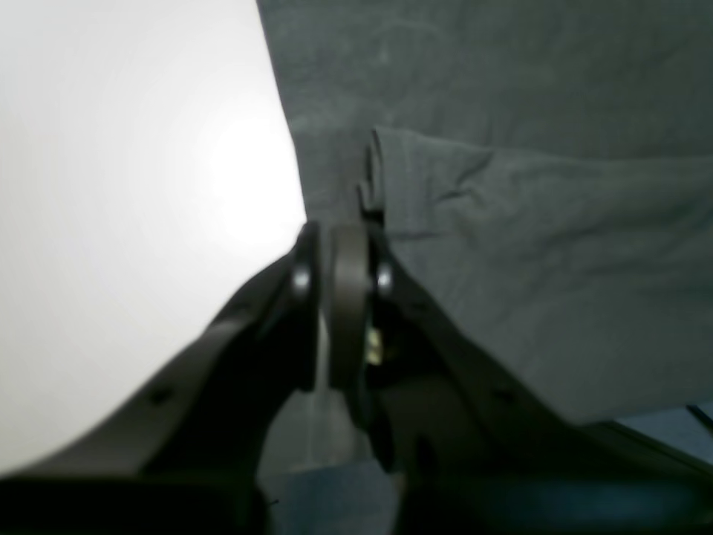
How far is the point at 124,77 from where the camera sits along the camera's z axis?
0.167 m

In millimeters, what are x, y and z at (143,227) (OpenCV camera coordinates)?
(-93, -18, 172)

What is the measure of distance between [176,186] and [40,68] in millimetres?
74

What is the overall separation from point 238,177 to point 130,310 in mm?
76

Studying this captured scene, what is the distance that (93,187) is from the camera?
0.168 metres

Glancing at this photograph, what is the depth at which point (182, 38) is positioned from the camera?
17.0cm

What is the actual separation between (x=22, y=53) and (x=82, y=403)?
152mm

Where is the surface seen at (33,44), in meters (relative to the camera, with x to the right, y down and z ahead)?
(-0.136, -0.094, 0.162)

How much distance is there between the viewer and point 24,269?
0.167 m

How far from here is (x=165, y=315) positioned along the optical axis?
0.177 m

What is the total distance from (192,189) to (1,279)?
0.092 meters

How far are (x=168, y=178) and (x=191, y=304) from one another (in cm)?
5.6

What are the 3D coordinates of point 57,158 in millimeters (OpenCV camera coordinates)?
(-128, -46, 165)

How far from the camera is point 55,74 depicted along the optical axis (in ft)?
0.537

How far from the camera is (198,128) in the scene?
0.173m

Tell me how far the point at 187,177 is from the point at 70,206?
0.051 metres

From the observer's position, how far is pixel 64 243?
0.551 feet

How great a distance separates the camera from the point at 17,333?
0.168 meters
